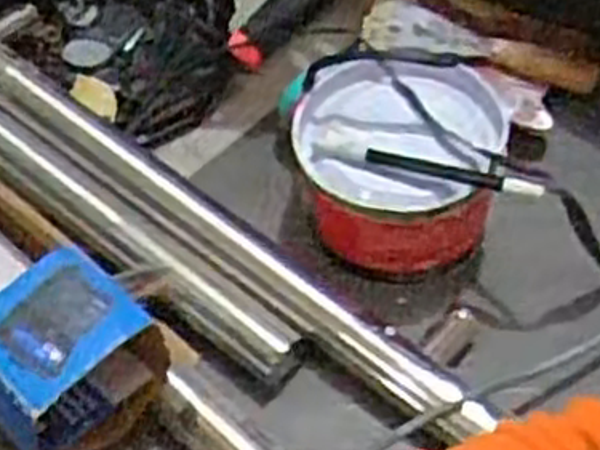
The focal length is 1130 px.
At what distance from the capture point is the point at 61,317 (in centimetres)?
61.4

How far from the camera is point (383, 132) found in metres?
0.72

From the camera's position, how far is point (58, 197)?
0.77 metres

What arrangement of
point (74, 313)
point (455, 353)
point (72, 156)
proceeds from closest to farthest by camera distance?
point (74, 313) → point (455, 353) → point (72, 156)

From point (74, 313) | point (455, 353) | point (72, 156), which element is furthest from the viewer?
point (72, 156)

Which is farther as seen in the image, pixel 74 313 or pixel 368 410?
pixel 368 410

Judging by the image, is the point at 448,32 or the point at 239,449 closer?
the point at 239,449

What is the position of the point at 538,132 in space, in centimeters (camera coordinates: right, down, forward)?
(16.5, -6.4, 79.6)

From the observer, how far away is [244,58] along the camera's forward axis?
0.85m

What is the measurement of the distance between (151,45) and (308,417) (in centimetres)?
31.1

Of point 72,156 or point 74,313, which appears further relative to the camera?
point 72,156

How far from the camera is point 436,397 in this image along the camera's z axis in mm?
685

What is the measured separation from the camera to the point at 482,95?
77.6 centimetres

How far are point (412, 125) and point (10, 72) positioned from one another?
0.982ft

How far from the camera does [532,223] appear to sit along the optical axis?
2.545ft

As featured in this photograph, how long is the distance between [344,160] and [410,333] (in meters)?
0.12

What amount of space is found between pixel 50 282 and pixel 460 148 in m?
0.26

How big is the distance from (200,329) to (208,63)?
232mm

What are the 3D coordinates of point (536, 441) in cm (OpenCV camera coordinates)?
(7.0, 6.4, 33.8)

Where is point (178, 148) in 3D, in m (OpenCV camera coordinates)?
(-0.090, -0.057, 0.842)

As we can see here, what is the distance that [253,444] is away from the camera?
659 mm

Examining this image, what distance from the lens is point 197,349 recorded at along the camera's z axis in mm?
714

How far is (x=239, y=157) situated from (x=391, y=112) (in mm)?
133
